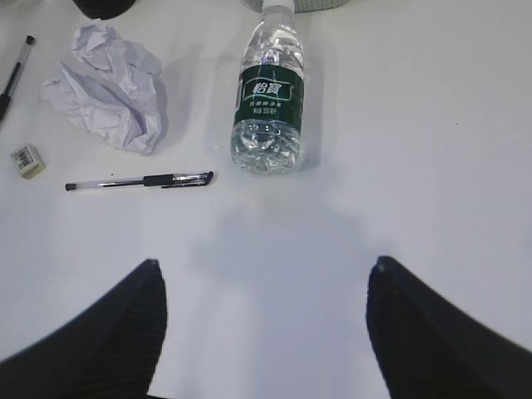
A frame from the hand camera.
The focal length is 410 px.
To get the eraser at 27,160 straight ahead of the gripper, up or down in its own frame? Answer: down
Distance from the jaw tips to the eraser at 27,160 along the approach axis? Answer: 30.4 cm
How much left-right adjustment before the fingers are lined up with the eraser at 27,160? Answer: 23.9 cm left
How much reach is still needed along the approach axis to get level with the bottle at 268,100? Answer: 23.9 cm
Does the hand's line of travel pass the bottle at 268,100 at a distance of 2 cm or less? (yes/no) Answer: yes
